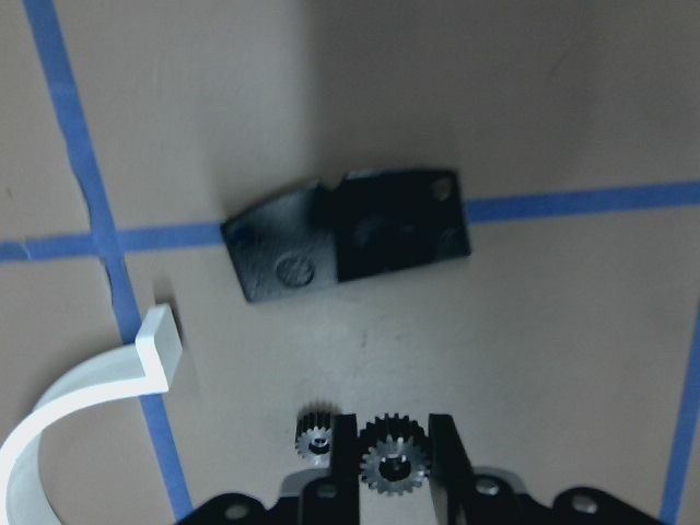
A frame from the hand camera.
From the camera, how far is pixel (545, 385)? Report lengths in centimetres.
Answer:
22.8 centimetres
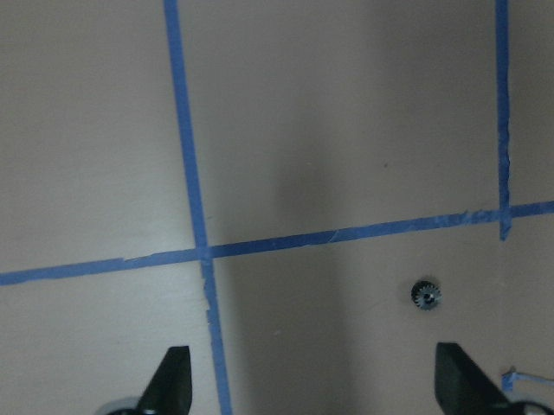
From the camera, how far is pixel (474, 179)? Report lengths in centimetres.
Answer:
32.0 centimetres
